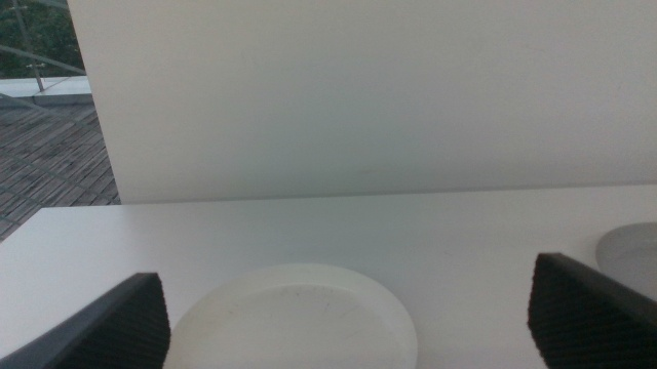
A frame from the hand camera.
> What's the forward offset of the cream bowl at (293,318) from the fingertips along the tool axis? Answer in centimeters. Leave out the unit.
21.8
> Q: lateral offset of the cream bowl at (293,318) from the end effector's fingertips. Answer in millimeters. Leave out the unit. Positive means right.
-34
